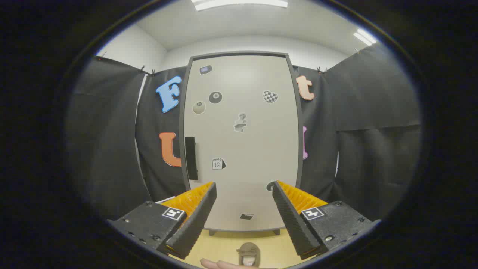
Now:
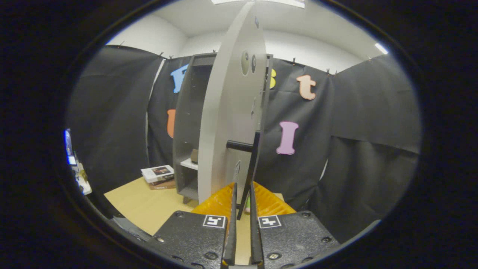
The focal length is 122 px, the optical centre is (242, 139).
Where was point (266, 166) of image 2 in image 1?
hidden
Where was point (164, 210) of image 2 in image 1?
hidden
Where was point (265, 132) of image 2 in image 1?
hidden
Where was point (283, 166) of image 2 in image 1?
hidden
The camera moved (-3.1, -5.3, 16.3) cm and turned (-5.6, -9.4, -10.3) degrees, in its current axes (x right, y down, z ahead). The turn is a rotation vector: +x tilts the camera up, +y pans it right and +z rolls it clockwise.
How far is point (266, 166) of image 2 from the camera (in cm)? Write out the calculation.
Same point in image 1: hidden, so can't triangulate
Depth ~ 102.1 cm
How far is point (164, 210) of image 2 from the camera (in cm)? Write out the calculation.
Same point in image 1: hidden, so can't triangulate
Depth ~ 47.9 cm
